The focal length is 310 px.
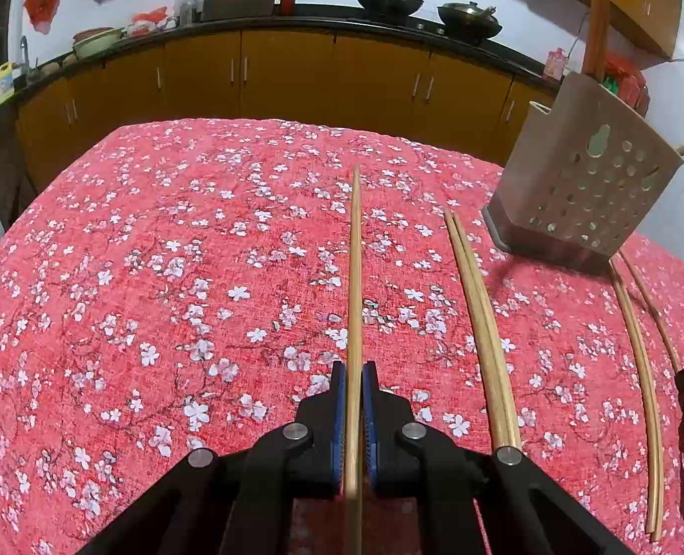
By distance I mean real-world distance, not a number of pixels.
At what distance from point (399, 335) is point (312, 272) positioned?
57mm

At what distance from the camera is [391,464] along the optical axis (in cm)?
6.7

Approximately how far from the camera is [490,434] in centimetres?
11.5

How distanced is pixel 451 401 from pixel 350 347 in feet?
0.17

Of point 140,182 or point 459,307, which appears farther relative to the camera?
point 140,182

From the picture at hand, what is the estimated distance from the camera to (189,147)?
255mm

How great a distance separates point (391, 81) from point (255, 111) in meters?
0.59

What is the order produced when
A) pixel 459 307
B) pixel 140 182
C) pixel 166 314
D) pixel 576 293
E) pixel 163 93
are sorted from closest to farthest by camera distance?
pixel 166 314
pixel 459 307
pixel 576 293
pixel 140 182
pixel 163 93

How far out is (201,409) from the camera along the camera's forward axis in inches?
4.30

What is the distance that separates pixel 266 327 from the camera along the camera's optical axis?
14.0 cm

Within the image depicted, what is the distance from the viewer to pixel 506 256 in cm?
20.3

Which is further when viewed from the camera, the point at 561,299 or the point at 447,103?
the point at 447,103

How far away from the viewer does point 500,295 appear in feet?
0.57

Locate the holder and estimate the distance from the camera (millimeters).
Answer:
[585,191], 158 millimeters

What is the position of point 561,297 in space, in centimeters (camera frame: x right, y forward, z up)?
(16.0, 18.3, -1.2)

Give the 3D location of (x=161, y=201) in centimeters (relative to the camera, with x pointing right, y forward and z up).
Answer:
(-13.6, 19.7, 5.9)

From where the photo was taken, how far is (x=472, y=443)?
11.2cm

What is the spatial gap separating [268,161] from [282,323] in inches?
6.36
